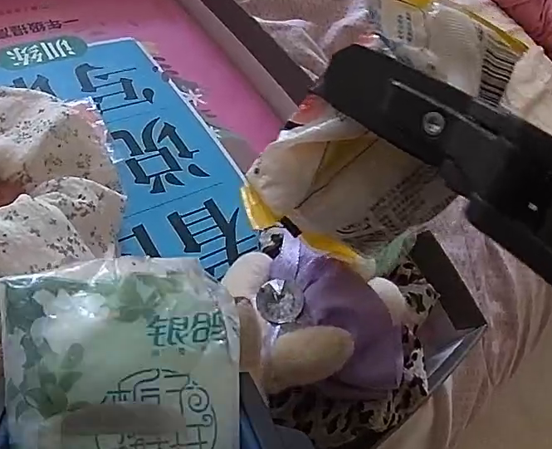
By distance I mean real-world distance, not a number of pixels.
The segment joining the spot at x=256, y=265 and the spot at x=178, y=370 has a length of nine centimetres.
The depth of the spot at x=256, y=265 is eighteen centimetres.
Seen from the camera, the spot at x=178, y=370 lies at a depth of ten centimetres.
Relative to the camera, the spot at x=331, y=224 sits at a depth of sixteen centimetres.
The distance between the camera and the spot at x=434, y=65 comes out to thirteen centimetres.
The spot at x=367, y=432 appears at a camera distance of seventeen centimetres.
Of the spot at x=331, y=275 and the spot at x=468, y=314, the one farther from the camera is the spot at x=468, y=314.
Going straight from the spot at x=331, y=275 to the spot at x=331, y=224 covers two centimetres.
